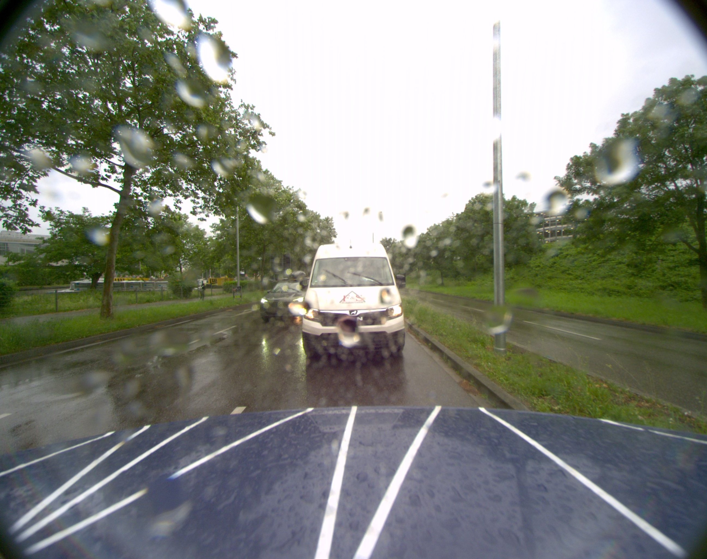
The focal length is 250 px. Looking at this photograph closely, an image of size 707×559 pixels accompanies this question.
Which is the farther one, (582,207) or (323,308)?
(582,207)

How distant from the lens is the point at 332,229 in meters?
50.4

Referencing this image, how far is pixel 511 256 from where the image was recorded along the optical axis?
20.9 meters

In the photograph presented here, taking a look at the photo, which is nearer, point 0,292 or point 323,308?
point 323,308

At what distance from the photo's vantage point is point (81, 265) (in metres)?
23.8

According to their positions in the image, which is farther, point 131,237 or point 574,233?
point 574,233

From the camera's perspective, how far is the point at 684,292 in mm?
13291

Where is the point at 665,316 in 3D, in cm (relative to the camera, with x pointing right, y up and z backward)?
(1118, -124, -892)

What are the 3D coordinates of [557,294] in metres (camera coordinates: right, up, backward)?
(14.91, -0.90, -18.22)

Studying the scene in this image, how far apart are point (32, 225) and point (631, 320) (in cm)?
2226

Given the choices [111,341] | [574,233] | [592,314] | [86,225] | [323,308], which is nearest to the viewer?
[323,308]

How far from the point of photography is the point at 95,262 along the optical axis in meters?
24.4

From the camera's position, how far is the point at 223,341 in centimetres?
723

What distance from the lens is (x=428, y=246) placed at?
37.2m

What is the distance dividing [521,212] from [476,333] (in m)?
20.8

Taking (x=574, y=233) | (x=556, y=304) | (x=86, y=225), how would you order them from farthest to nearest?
(x=86, y=225) > (x=556, y=304) > (x=574, y=233)

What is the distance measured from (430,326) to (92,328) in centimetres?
1148

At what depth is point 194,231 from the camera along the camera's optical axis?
137 feet

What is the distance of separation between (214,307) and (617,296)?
24.2 metres

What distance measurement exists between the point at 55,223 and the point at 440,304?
34.3 m

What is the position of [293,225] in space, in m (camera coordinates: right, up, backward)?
(-5.59, 5.10, -22.50)

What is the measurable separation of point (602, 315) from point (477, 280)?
1068 inches

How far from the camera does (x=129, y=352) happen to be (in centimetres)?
632
